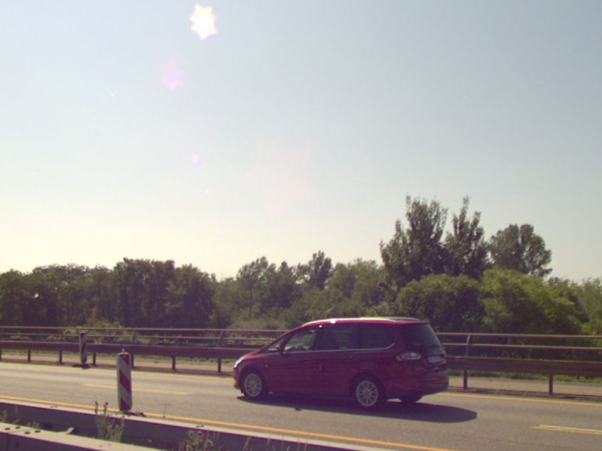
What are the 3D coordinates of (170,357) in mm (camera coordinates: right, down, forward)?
(-4169, 4109, 23591)

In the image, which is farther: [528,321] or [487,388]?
[528,321]

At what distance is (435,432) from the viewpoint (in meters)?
12.0

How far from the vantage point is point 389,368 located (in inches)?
553

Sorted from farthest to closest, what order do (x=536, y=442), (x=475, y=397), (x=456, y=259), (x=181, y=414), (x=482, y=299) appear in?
(x=456, y=259), (x=482, y=299), (x=181, y=414), (x=475, y=397), (x=536, y=442)

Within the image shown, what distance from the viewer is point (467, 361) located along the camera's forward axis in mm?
13355

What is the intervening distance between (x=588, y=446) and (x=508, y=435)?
128cm

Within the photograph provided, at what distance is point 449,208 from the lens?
28.3 m

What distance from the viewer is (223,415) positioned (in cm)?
1404

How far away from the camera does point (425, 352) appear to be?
13696 mm

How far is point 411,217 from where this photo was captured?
28641 mm

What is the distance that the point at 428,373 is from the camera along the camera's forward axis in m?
13.6

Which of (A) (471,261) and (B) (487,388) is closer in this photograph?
(B) (487,388)

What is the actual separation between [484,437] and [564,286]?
50.1 ft

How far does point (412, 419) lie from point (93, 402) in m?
7.02

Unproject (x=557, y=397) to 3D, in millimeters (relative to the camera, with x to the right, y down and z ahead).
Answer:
(5507, 3634, 16452)

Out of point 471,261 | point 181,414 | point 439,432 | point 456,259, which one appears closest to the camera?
point 439,432

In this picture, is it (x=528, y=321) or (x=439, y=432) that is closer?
(x=439, y=432)

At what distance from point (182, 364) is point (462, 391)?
1644cm

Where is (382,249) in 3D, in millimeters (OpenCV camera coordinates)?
(3015, 898, 28573)

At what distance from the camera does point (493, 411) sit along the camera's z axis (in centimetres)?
1431

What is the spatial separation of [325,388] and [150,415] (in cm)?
350

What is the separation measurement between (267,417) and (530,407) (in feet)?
17.1
